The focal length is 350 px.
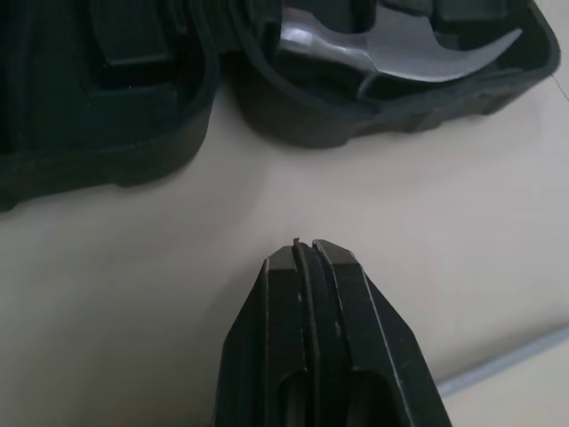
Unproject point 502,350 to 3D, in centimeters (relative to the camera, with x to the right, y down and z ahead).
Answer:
(7.0, 4.3, 11.0)

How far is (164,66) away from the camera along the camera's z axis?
98 mm

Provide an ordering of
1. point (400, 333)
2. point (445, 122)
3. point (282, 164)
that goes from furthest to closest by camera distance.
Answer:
point (445, 122)
point (282, 164)
point (400, 333)

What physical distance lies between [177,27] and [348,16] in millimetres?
59

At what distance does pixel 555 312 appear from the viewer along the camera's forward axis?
0.12m

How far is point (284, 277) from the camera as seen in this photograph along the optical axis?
70mm

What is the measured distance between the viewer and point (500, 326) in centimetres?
11.3

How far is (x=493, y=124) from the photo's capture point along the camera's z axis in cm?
14.7

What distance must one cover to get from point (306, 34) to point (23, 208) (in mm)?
92

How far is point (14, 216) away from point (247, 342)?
0.07 metres

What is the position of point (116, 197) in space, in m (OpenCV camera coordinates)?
(-0.047, -0.005, 0.098)

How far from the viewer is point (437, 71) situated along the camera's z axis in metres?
0.11

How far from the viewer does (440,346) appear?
0.11 metres

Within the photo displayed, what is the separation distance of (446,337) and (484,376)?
16 millimetres

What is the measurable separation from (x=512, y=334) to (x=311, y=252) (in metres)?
0.08

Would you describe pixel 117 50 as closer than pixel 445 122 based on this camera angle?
Yes

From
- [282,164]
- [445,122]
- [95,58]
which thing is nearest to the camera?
[95,58]

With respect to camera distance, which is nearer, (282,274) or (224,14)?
(282,274)

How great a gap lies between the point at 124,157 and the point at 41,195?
0.086 ft

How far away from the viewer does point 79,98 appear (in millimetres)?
93

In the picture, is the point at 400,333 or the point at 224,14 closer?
the point at 400,333

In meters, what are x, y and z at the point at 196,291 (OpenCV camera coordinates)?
(-0.023, 0.021, 0.095)

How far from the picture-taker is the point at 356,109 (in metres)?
0.10
